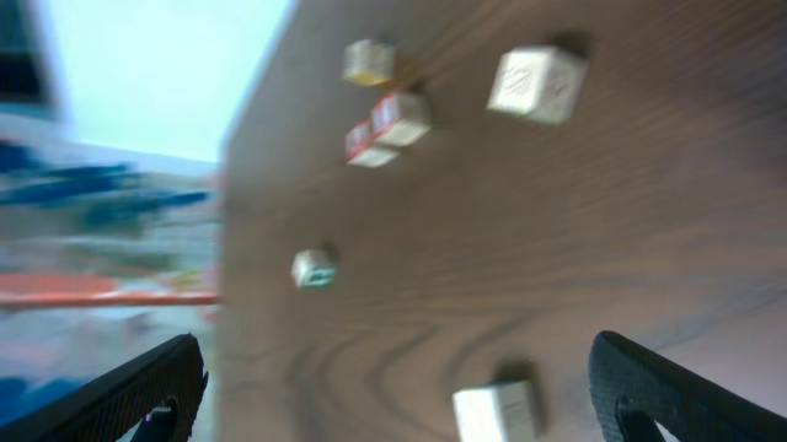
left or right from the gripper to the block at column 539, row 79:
right
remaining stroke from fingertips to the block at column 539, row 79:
133 mm
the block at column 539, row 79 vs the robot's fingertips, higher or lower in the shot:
higher
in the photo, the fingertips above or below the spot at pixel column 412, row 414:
above
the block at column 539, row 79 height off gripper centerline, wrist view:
53 mm up
